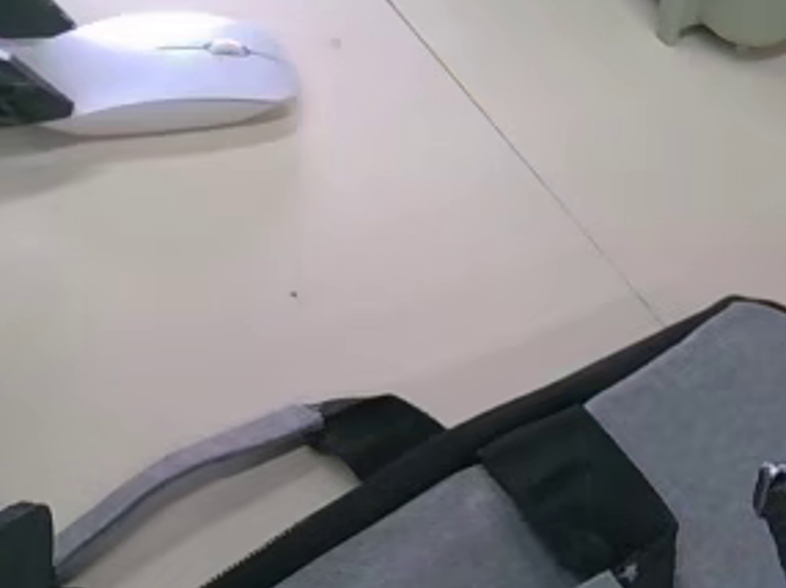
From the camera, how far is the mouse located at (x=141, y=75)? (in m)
0.432 m
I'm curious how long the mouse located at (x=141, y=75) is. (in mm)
96 mm
